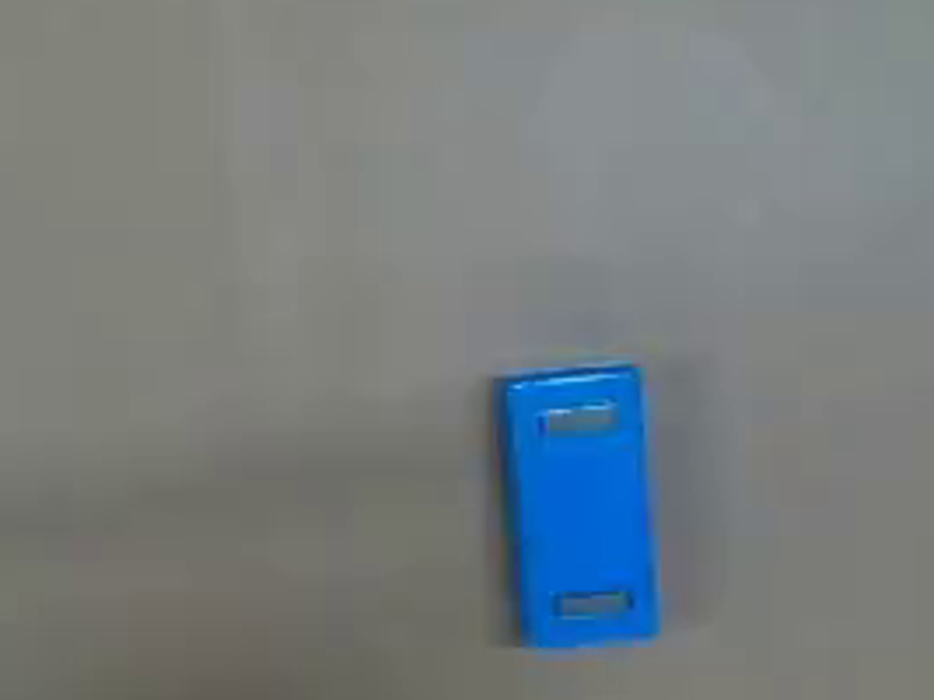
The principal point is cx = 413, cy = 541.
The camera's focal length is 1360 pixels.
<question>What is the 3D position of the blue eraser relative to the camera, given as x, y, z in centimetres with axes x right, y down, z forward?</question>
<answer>[6.1, -3.2, 51.7]</answer>
